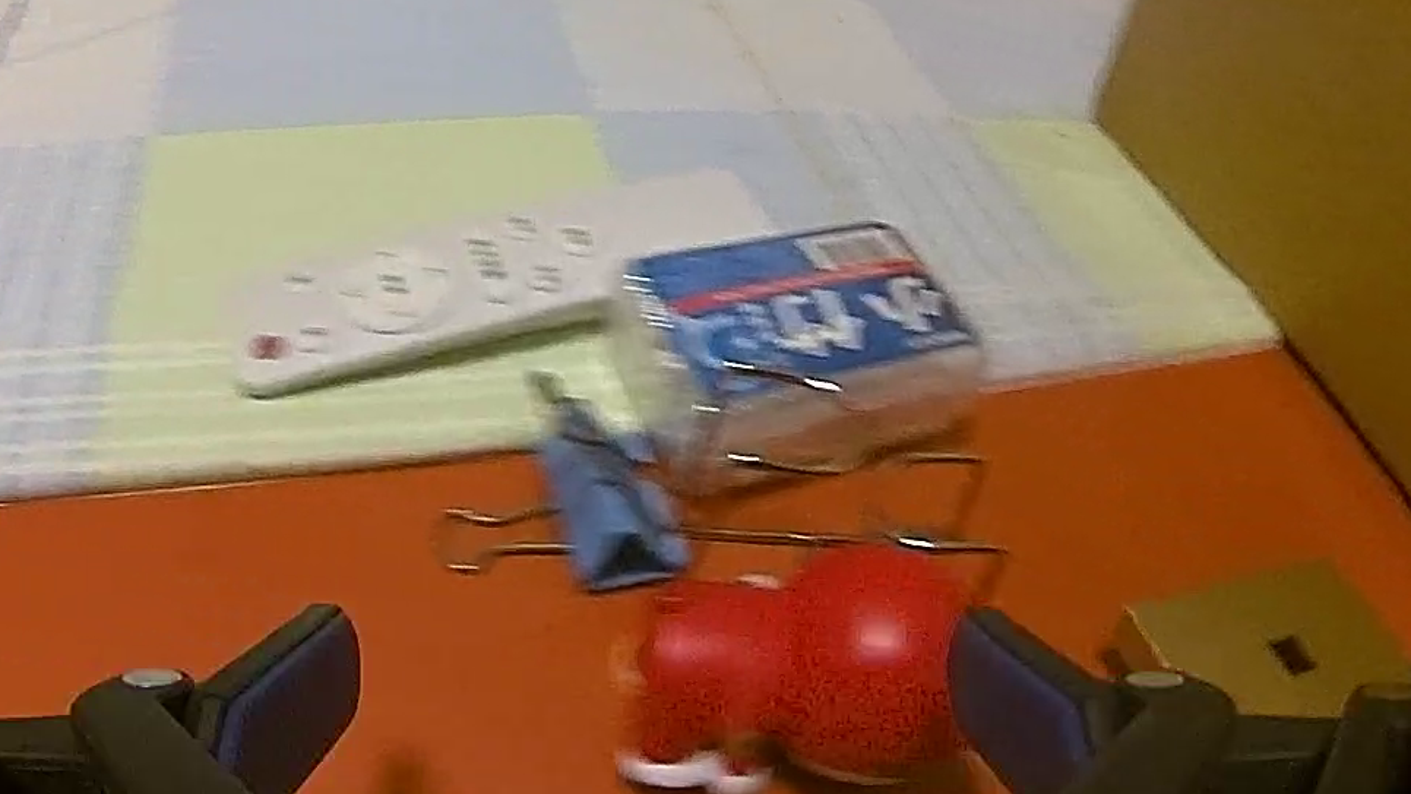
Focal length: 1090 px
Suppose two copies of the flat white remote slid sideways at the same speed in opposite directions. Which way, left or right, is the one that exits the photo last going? right
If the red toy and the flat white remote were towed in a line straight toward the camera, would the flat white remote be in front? no
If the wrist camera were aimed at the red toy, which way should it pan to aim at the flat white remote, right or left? left
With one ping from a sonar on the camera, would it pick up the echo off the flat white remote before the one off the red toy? no
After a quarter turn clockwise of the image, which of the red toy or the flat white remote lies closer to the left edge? the red toy
